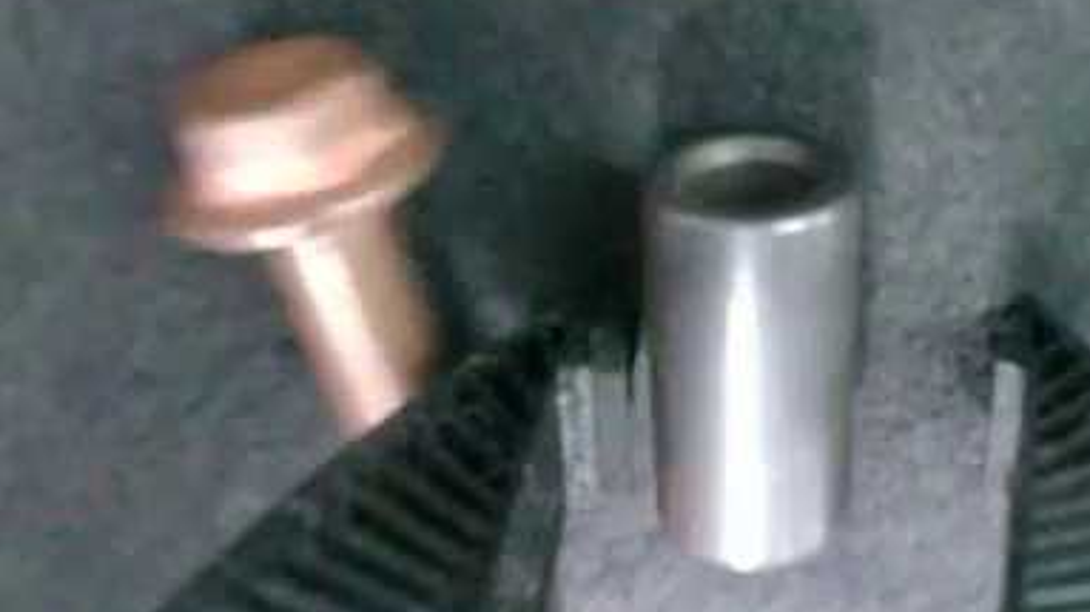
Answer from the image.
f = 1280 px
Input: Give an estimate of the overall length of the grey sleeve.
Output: Approx. 3.9 cm
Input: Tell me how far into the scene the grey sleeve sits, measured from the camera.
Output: Approx. 10.5 cm
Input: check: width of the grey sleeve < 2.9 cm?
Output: Yes
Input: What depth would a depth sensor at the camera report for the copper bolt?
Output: Approx. 10.5 cm
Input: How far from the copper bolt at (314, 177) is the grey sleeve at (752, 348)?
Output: Approx. 3.8 cm
